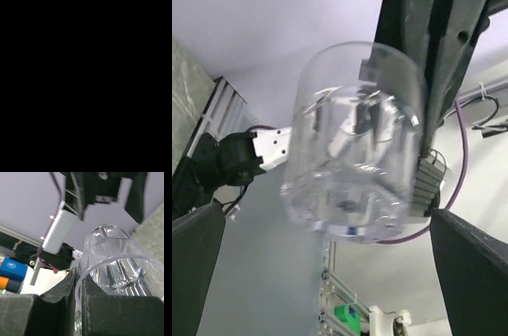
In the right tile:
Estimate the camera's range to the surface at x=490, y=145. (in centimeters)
In camera coordinates, the surface at x=490, y=145 has a depth of 113.0 cm.
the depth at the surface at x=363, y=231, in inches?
Seen from the camera, the surface at x=363, y=231 lies at a depth of 7.6 in.
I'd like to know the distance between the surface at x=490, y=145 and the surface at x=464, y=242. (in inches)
The real-world distance between the surface at x=490, y=145 and the surface at x=464, y=242 is approximately 43.8 in.
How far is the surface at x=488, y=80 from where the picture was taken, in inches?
In this image, the depth of the surface at x=488, y=80 is roughly 34.9 in.
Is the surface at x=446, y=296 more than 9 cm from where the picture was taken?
yes
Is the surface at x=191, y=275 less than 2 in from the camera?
no
